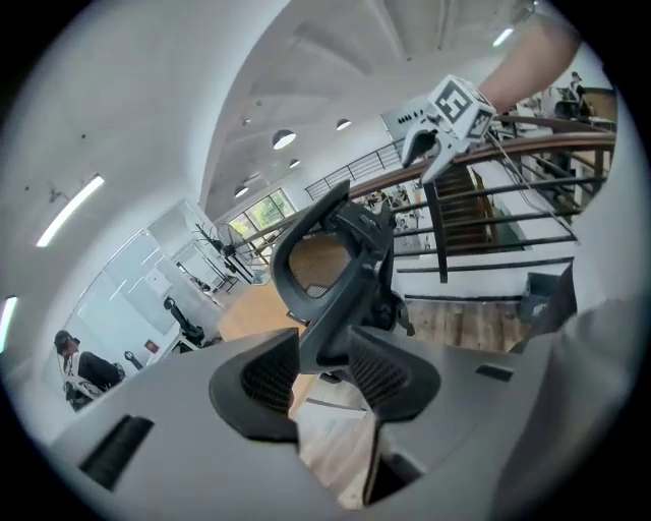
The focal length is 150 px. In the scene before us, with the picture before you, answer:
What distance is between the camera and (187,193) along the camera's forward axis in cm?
222.8

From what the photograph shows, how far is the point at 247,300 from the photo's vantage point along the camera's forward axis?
1.045m

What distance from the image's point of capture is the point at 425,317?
1051 millimetres

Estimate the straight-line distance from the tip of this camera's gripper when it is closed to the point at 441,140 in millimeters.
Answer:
342

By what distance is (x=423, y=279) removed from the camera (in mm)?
1172

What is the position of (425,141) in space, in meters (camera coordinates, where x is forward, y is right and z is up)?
(0.245, 0.216, 0.245)

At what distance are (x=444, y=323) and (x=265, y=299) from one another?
1.293 metres

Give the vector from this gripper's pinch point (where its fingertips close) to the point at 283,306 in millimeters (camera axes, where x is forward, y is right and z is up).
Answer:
(663, -222, -210)

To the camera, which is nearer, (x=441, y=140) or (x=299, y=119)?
(x=441, y=140)

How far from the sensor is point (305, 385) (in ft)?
1.319

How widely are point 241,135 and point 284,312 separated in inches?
190.91

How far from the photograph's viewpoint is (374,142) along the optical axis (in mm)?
4861

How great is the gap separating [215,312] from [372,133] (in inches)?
284.49

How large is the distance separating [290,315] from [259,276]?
0.566 metres

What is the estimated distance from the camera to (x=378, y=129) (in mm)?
4416

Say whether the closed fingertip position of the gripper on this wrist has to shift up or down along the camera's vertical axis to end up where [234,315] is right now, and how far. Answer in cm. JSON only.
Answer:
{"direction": "down", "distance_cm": 37.1}

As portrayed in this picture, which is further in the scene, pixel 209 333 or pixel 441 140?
pixel 209 333

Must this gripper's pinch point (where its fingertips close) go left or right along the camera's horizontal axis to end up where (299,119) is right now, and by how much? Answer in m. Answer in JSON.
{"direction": "left", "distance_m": 0.829}

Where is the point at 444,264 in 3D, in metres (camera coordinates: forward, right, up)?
(0.940, 0.865, -0.051)

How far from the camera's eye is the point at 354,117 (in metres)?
4.333

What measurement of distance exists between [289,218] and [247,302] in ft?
3.129

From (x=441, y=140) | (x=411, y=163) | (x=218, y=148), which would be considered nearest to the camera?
(x=441, y=140)

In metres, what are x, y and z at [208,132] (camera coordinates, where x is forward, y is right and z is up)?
(1.084, -1.189, 1.279)

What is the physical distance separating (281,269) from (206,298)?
3.279m

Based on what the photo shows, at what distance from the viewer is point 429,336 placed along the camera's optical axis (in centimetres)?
92.9

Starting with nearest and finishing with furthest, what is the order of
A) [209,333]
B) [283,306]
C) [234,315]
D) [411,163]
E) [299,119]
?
[411,163] → [283,306] → [234,315] → [209,333] → [299,119]

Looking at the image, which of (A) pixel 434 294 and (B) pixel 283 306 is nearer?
(B) pixel 283 306
